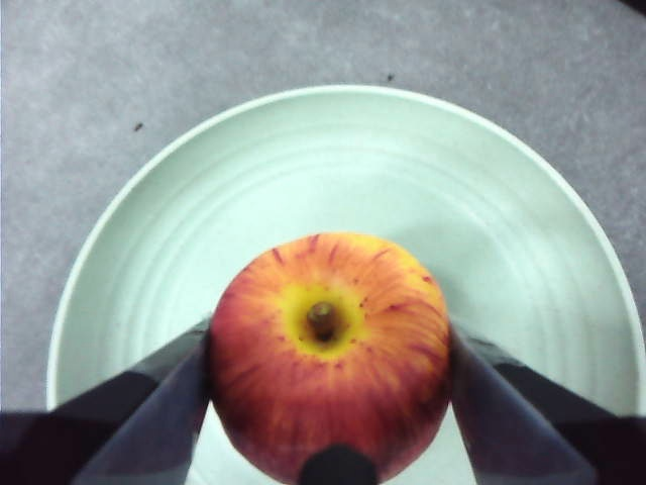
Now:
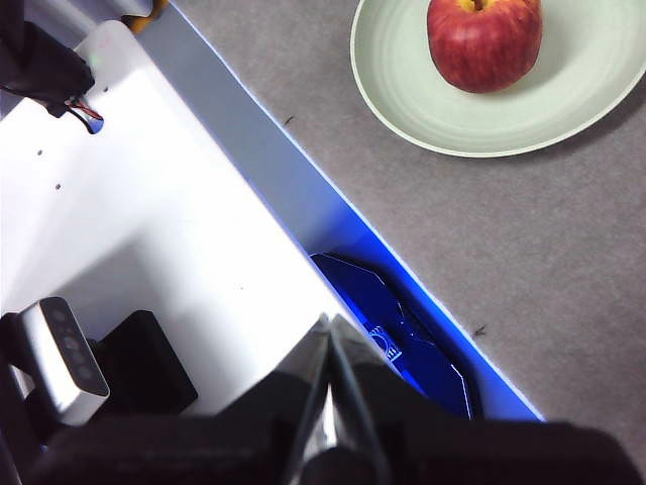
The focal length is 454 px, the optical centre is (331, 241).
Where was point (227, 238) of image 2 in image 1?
out of view
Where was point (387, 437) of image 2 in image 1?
on the gripper
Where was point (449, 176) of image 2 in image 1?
out of view
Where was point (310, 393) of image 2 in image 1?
on the gripper
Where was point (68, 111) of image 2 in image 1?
out of view
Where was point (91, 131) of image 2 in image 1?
out of view
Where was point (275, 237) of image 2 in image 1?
out of view
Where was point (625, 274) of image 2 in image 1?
out of view
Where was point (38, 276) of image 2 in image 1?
out of view
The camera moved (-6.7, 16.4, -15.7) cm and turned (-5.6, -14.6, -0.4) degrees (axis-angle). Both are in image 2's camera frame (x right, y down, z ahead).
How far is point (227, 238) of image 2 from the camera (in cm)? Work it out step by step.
Match in image 1: out of view, so can't triangulate
Estimated depth ~ 36.1 cm
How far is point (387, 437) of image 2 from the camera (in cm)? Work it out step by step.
Match in image 1: it moves with the camera, so can't triangulate
Estimated depth ~ 6.8 cm
